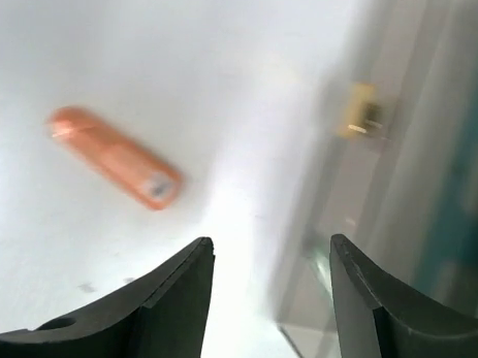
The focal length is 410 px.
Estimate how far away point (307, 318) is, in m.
0.315
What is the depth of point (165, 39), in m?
0.261
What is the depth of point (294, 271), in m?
0.308
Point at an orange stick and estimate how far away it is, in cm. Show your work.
Location: (114, 159)
Edges: (53, 114), (176, 197)
Apparent size = sqrt((176 - 53)^2 + (197 - 114)^2) = 148 px
Physical size: about 8.8 cm
Depth = focal length * physical size / apparent size = 410 * 8.8 / 148 = 24.4 cm
